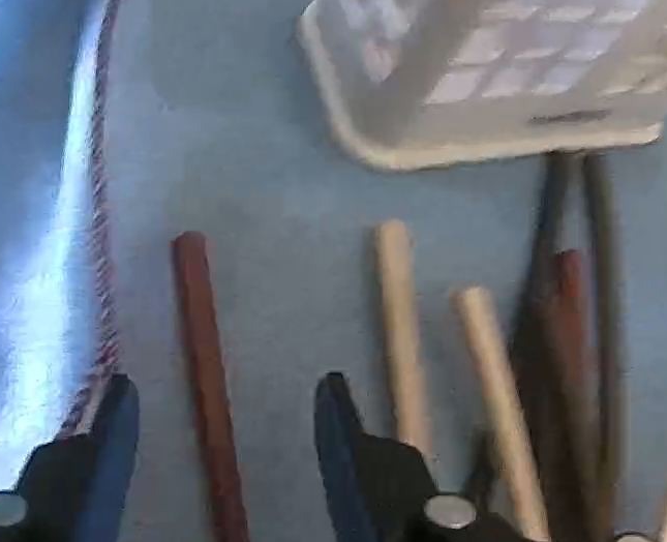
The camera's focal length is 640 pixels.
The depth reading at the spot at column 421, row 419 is 5 inches.
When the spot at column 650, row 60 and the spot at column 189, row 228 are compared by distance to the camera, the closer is the spot at column 189, row 228.
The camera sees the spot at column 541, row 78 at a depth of 7 inches.
